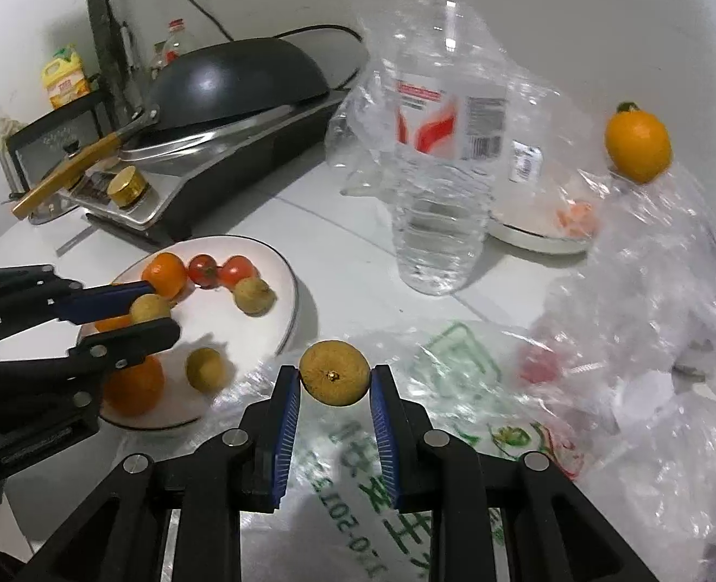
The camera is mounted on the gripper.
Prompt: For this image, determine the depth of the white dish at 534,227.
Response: 24.7 centimeters

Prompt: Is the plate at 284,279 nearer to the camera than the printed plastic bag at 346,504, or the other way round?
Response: The printed plastic bag

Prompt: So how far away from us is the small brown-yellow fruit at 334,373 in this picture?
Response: 11.3 centimeters

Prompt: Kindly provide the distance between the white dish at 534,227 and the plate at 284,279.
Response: 20.3 centimeters

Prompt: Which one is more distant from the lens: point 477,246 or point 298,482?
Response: Point 477,246

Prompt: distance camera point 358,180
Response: 35.5 centimeters

